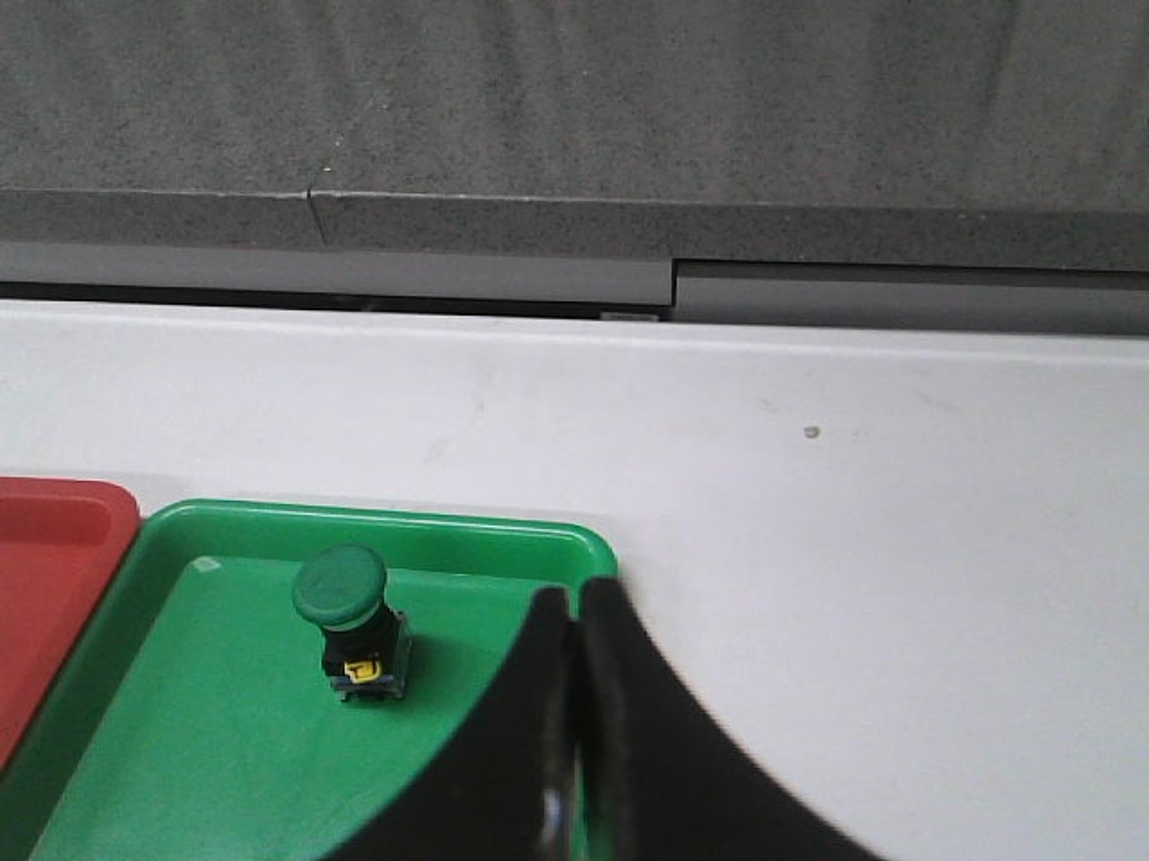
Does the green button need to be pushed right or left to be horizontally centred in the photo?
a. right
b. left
a.
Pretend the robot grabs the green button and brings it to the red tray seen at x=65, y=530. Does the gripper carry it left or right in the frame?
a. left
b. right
a.
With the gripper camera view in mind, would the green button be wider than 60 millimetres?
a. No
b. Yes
a.
